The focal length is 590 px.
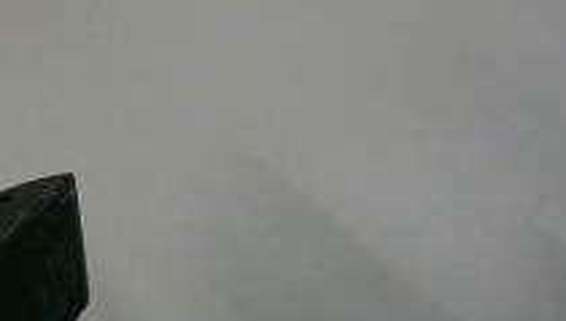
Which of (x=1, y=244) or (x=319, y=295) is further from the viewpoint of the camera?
(x=319, y=295)

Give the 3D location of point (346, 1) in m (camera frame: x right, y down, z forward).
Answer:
(0.018, -0.044, 0.159)

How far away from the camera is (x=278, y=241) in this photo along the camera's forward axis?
0.426ft

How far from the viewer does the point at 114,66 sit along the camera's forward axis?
165 mm

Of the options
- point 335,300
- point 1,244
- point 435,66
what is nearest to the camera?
point 1,244

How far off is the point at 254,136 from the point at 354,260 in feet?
0.132

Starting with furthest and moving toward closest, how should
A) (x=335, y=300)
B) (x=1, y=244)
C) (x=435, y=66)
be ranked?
1. (x=435, y=66)
2. (x=335, y=300)
3. (x=1, y=244)

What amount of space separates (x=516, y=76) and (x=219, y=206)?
7.7 cm

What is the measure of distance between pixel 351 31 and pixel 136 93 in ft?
0.196

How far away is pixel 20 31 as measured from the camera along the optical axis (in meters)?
0.179

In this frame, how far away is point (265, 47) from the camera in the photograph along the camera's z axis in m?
0.157

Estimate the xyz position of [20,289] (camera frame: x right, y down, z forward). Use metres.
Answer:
(-0.032, 0.016, 0.073)

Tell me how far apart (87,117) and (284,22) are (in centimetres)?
5.8

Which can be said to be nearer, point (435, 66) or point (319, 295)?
point (319, 295)

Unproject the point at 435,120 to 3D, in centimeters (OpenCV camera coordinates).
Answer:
(3.6, -1.0, 13.6)

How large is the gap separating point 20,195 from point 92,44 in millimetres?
99

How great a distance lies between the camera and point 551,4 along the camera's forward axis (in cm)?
14.5

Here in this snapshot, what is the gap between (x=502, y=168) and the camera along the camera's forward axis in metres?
0.127

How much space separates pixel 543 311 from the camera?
11.2 cm

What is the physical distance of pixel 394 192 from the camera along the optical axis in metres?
0.130

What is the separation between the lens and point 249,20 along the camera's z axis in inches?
6.41

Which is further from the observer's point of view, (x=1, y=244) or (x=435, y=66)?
(x=435, y=66)
